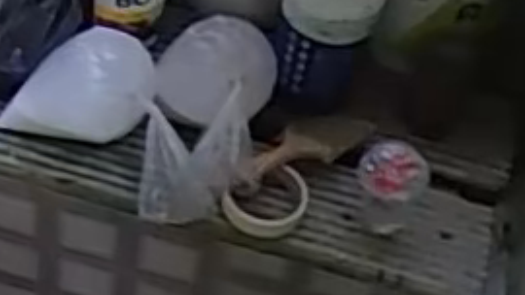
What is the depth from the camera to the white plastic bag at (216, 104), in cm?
121.9
